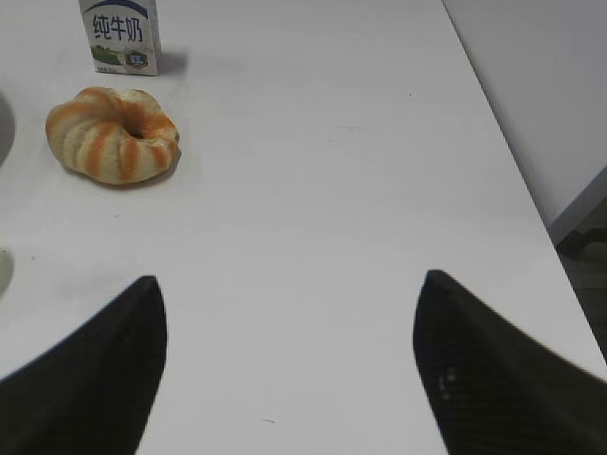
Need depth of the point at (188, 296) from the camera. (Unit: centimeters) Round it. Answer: Roughly 35 cm.
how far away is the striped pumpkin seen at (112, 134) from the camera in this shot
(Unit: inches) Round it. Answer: Roughly 15 in.
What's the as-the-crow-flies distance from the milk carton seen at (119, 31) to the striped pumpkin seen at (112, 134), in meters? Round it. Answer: Roughly 0.14 m.
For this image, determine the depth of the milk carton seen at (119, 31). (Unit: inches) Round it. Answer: Roughly 18 in.
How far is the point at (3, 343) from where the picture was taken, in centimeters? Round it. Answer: Roughly 32 cm.
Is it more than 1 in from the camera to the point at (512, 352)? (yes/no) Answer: Yes.
